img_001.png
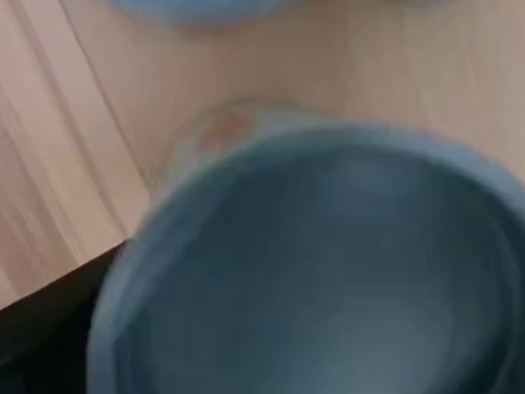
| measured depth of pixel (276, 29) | 17.1 cm |
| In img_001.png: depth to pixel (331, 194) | 7.1 cm |
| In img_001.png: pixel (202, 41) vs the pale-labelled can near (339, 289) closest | The pale-labelled can near (339, 289) |
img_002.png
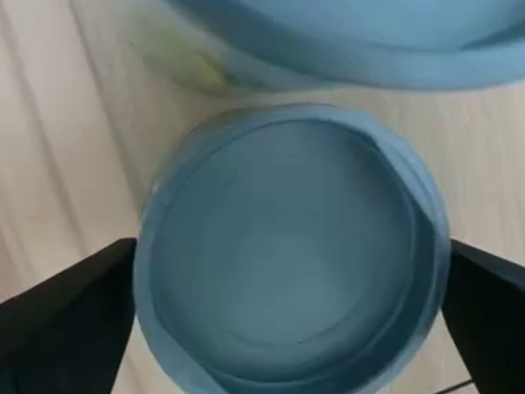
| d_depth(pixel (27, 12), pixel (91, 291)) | 6.4 cm |
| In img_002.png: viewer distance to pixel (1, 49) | 14.3 cm |
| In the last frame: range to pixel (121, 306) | 9.3 cm |
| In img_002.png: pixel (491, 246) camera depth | 14.8 cm |
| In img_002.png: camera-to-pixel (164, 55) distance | 15.0 cm |
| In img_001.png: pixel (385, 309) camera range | 7.6 cm |
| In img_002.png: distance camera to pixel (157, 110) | 15.8 cm |
